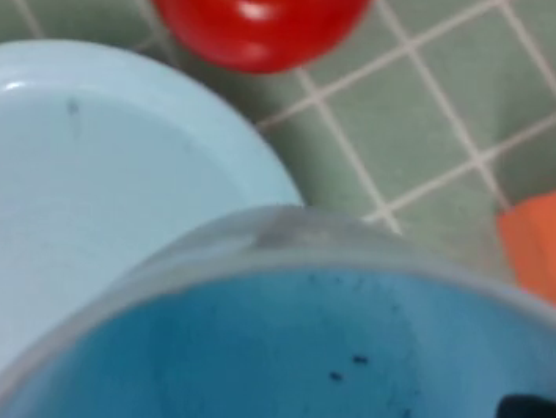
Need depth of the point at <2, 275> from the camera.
13.3 in
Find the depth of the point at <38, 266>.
13.3 in
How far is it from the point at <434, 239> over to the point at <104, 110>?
5.3 in
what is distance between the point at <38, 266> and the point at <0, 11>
4.0 in
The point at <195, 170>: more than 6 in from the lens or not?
Yes
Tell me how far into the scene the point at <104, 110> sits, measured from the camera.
13.7 in
